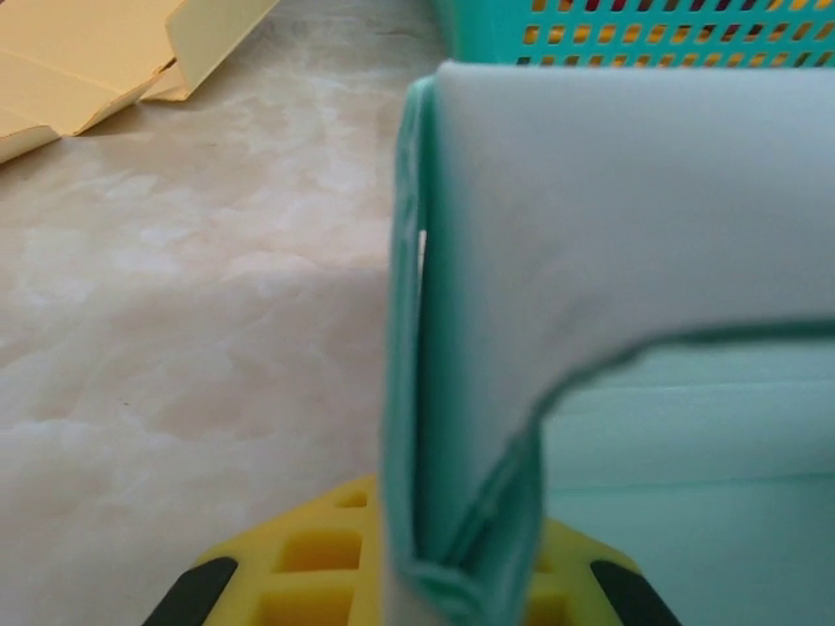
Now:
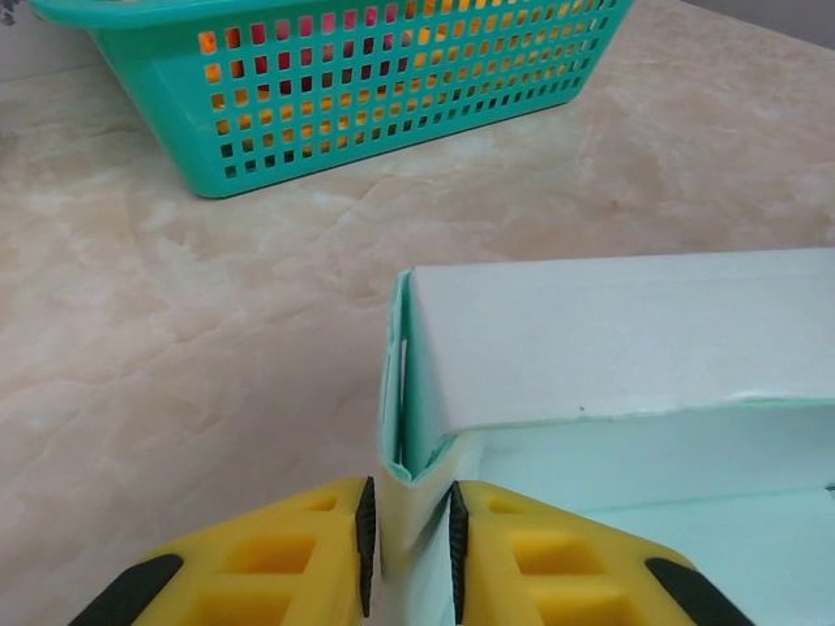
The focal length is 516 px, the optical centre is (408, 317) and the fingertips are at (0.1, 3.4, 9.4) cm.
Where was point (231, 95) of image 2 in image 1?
[556, 0]
